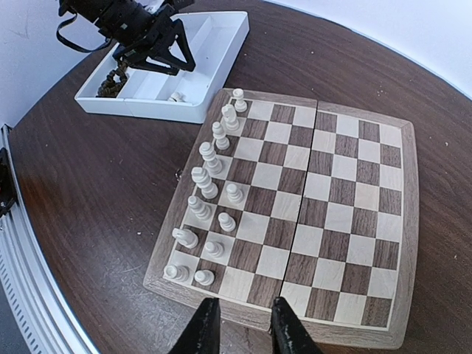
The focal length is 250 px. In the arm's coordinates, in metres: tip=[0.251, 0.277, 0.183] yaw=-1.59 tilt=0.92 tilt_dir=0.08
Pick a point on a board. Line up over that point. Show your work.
Board: at (323, 239)
Where the gripper would land: (263, 304)
Error right in the picture ≈ 0.064 m
Error up in the picture ≈ 0.061 m
Picture right, in the arm's axes = (cos(yaw), sin(yaw)) = (cos(-1.59), sin(-1.59)) = (-0.019, -1.000)
Picture up, in the arm's axes = (-sin(yaw), cos(yaw)) = (1.000, -0.019)
Move = error right × picture right + error up × picture up = 0.064 × (-0.019, -1.000) + 0.061 × (1.000, -0.019) = (0.060, -0.065) m
Target = tip + move = (0.251, 0.277) + (0.060, -0.065) = (0.311, 0.212) m
Distance to move = √(0.060² + (-0.065)²) = 0.088 m
Lined up before moving (within 0.02 m)? 0.088 ≥ 0.02, so no
